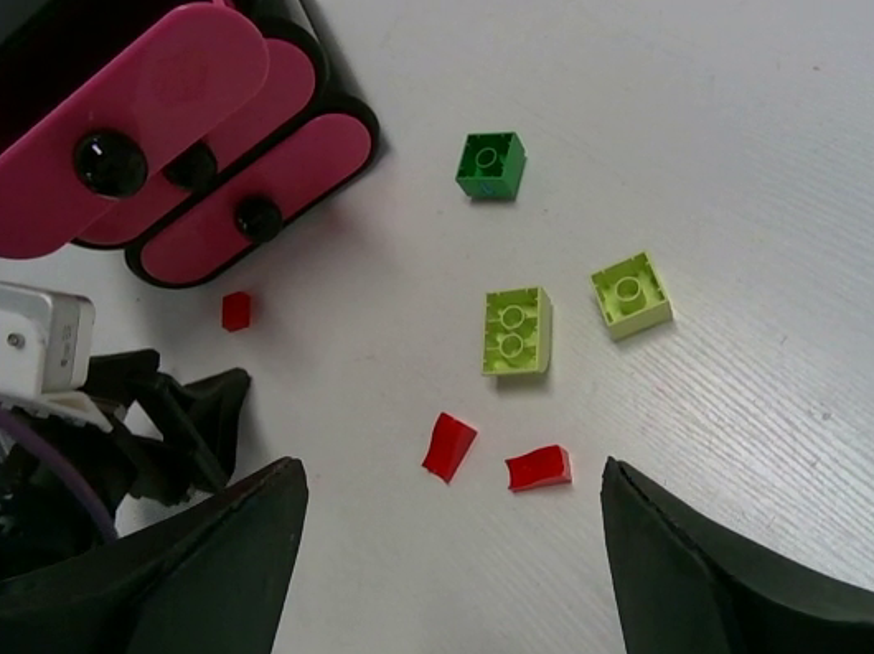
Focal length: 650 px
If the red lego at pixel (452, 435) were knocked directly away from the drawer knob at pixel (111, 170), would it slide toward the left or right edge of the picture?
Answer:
right
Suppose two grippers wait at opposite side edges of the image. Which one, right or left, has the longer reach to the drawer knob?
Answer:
right
